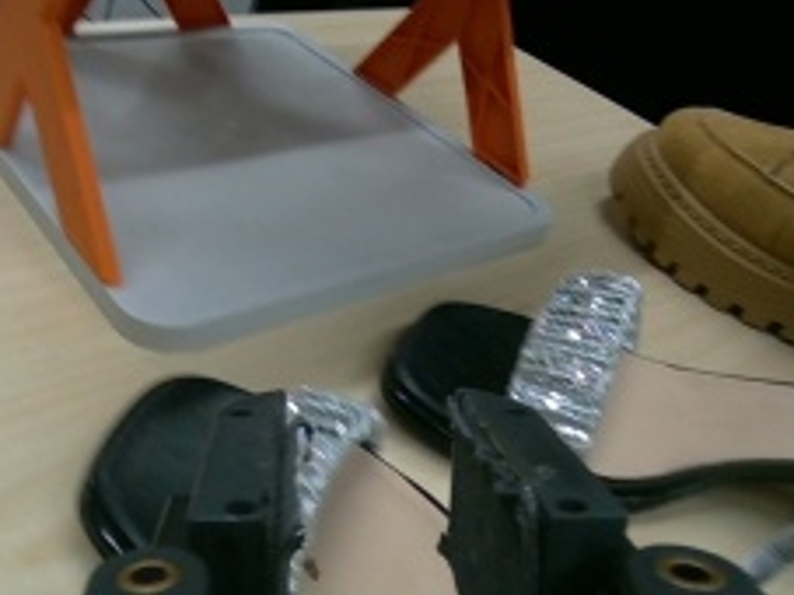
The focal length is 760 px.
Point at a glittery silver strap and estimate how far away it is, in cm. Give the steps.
Location: (585, 323)
Opposite edges: (529, 330), (612, 368)
Size in the image = sqrt((612 - 529)**2 + (368 - 330)**2) = 91 px
True size ~ 3.0 cm
Depth = focal length * true size / size in the image = 760 * 3.0 / 91 = 25.1 cm
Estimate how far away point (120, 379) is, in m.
0.26
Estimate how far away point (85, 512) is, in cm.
20.5
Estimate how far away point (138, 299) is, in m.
0.28
